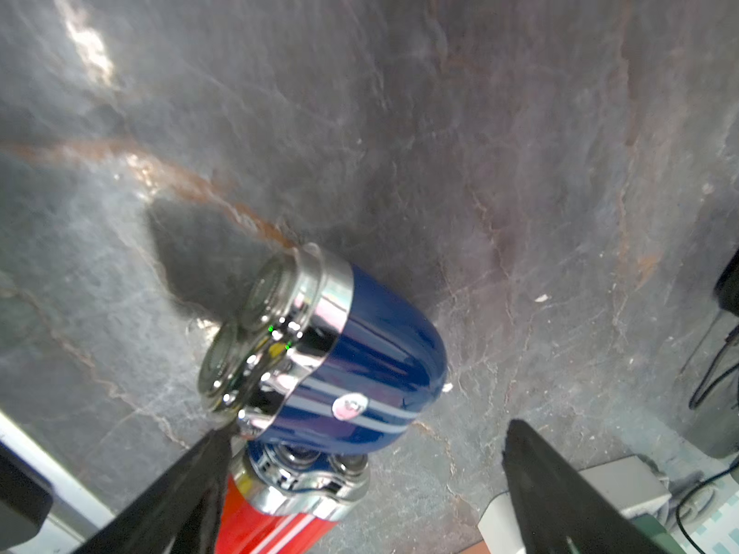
Centering the claw on the blue shaver at (349, 355) means moving it 0.4 centimeters left and 3.8 centimeters up.
Pointing the fingers straight at the red shaver at (272, 523) calls for a shift of 3.0 centimeters left and 2.7 centimeters down.
